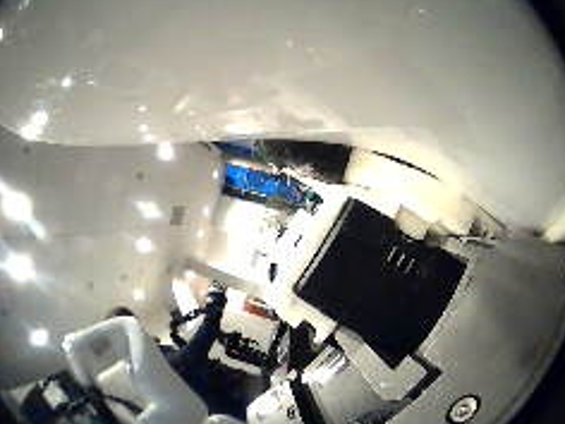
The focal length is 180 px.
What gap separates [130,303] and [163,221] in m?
2.197

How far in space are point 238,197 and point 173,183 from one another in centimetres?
275.9

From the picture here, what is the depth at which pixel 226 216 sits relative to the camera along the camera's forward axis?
638.9 centimetres

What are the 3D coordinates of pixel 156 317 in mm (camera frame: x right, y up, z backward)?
(-3370, -3014, -3888)

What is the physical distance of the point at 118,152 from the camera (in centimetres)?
244.8

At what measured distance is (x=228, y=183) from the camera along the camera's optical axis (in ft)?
22.002

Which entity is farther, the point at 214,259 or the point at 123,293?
the point at 214,259

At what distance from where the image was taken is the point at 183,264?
195.97 inches

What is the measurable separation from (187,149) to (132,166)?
1835mm

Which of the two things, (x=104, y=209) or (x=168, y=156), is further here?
(x=168, y=156)

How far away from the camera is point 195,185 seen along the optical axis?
198.42 inches

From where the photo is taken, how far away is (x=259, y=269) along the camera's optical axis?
5.929m

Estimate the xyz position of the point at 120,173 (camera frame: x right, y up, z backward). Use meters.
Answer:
(-3.092, 0.688, -2.610)

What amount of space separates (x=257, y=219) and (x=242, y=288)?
2429mm

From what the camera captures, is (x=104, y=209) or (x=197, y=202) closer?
(x=104, y=209)

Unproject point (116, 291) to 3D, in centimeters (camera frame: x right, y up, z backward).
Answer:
(-345.2, -178.4, -270.3)

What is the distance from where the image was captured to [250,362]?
864mm

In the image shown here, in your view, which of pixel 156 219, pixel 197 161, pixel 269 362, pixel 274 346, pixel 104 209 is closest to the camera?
pixel 269 362

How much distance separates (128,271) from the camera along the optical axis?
3.050m

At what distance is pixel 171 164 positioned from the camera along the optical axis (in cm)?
392.6

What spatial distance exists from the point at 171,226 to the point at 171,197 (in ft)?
2.580

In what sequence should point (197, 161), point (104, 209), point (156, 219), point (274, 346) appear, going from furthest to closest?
point (197, 161), point (156, 219), point (104, 209), point (274, 346)

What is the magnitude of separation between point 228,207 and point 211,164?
1.698 metres
